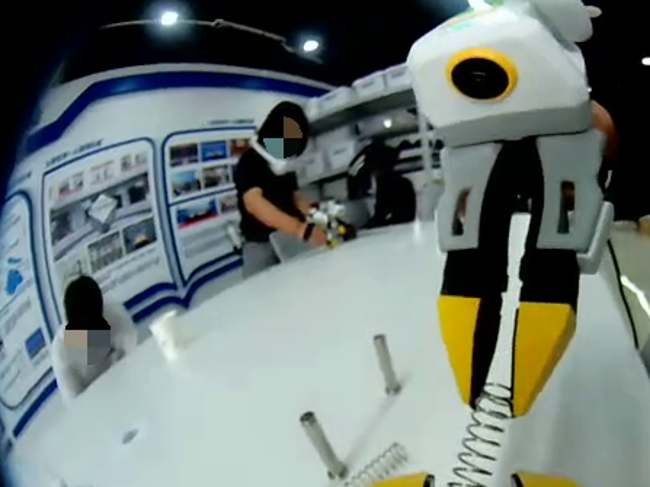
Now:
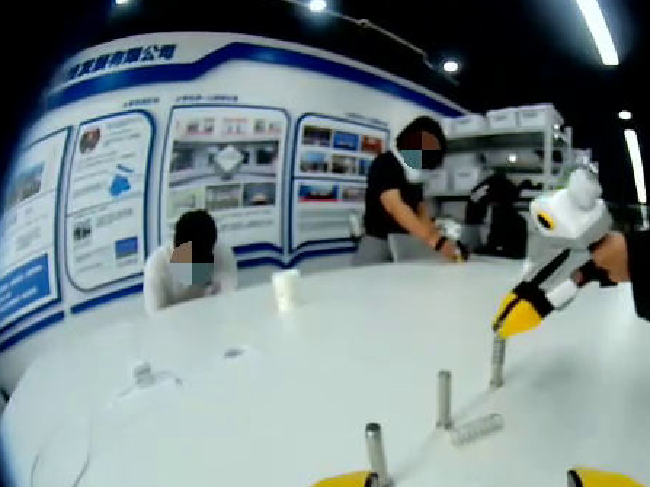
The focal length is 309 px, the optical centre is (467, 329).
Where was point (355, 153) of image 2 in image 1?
[225, 160]
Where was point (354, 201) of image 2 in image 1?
[231, 211]
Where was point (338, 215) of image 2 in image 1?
[218, 231]
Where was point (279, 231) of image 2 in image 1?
[168, 266]
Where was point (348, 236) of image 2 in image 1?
[231, 250]
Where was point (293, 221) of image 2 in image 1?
[178, 252]
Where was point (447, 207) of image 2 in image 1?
[328, 188]
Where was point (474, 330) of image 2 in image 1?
[363, 320]
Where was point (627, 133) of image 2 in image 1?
hidden
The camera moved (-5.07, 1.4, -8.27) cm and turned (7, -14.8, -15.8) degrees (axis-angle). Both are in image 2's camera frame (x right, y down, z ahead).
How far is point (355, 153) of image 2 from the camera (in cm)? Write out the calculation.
Match in image 1: (225, 160)
Lens distortion: too large to triangulate
Depth ≈ 224.5 cm
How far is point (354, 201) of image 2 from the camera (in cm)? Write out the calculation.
Match in image 1: (231, 211)
Lens distortion: too large to triangulate
Depth ≈ 240.9 cm
